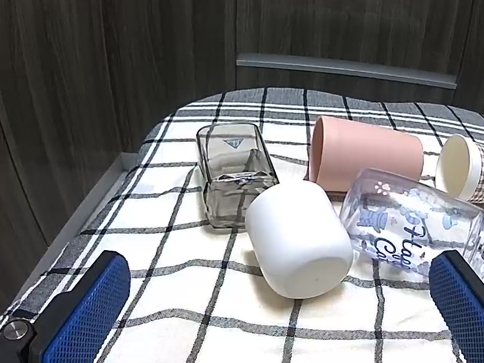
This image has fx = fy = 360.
Which side of the paper cup at (x=476, y=172) is the midpoint between the pink cup at (x=344, y=148) and the paper cup at (x=476, y=172), right or left? -> Left
Relative to the white cup at (x=301, y=244), does the pink cup at (x=344, y=148) belong to the foreground or the background of the shot? -> The background
When the white cup at (x=301, y=244) is spotted after the paper cup at (x=476, y=172) during a straight side-to-side glance across the photo, toward which side, right or left, is the glance moving? -> Left
If they were exactly equal in size, which would fill more of the frame: the pink cup at (x=344, y=148) or the white cup at (x=301, y=244)? -> The white cup
